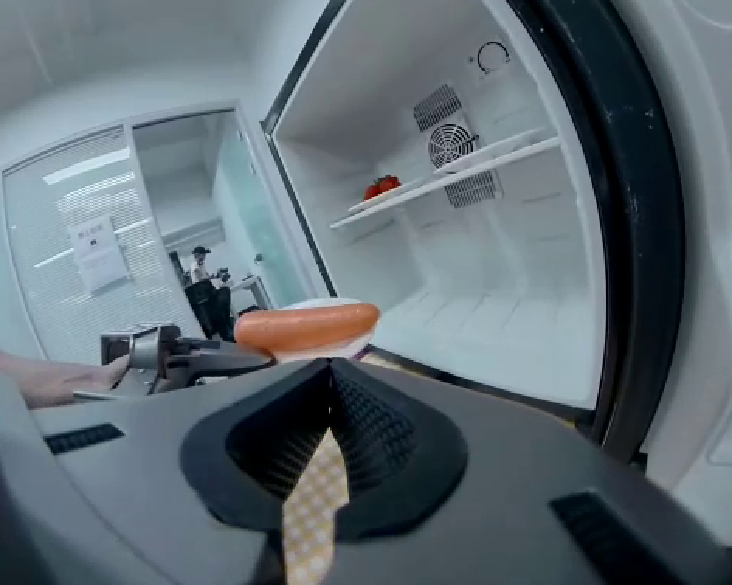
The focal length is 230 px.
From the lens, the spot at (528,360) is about 0.7 ft away.
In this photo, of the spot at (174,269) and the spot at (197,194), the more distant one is the spot at (197,194).
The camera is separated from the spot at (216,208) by 9.4 ft.
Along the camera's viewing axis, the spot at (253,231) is 6.9 ft out.
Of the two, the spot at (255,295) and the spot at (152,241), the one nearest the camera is the spot at (152,241).
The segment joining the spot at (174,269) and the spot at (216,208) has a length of 7.3 ft.
